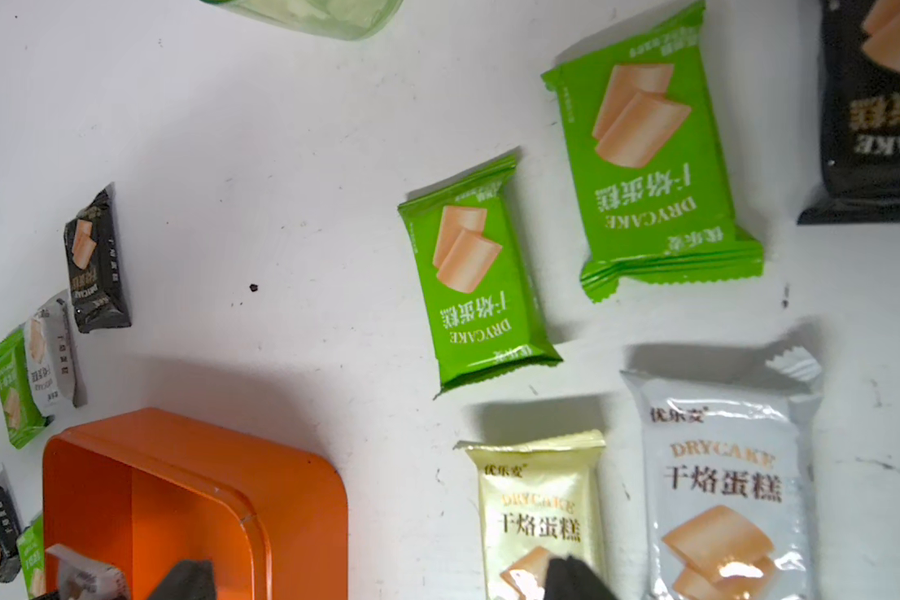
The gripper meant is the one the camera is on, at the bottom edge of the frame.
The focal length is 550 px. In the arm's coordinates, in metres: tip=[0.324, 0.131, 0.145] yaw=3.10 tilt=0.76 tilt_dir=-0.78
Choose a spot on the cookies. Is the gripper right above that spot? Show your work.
Cookies: pixel (723, 510)
Where the gripper would land: (572, 435)
Gap right in the image ≈ 0.045 m
Gap up in the image ≈ -0.014 m
Image right, in the arm's axes = (cos(yaw), sin(yaw)) = (cos(3.10), sin(3.10)) = (-0.999, 0.042)
Image up, in the arm's axes = (-sin(yaw), cos(yaw)) = (-0.042, -0.999)
Move = gap right · image right + gap up · image up = 0.045 · (-0.999, 0.042) + (-0.014) · (-0.042, -0.999) = (-0.044, 0.016) m
Target = tip + move = (0.324, 0.131) + (-0.044, 0.016) = (0.280, 0.147) m
Distance to move = √((-0.044)² + 0.016²) = 0.047 m
Lined up (within 0.02 m)? 0.047 ≥ 0.02, so no
